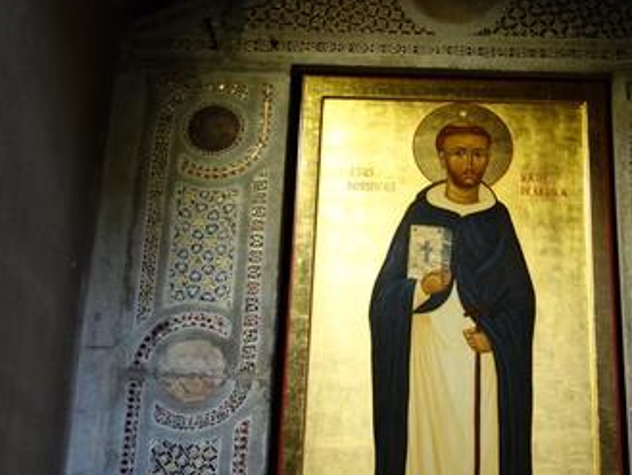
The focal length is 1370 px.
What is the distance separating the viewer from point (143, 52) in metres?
4.90

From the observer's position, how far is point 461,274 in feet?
14.8

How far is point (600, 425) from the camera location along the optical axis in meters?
4.28

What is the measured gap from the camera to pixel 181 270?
4.57 m

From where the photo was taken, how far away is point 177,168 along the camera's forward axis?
4737 mm

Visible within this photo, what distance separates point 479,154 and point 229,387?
1170 mm

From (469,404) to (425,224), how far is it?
65cm

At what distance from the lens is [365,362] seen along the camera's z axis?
4.41 m

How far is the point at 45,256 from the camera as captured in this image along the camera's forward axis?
4.10 meters

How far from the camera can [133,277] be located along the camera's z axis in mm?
4572

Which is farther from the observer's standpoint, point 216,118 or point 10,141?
point 216,118

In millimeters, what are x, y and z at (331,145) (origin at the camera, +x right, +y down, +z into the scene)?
(55, -317, 4742)

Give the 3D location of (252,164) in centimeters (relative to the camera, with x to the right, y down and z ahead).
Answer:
(-21, -25, 472)

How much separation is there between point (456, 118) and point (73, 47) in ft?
4.31

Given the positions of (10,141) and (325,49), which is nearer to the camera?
(10,141)

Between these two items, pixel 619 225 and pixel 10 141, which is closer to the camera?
pixel 10 141

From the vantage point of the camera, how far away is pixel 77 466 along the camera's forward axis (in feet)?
14.1

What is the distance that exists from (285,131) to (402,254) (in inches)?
23.7

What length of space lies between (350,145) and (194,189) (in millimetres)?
550

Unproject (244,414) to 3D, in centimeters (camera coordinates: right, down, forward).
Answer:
(-22, 56, 434)

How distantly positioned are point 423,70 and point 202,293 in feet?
3.65
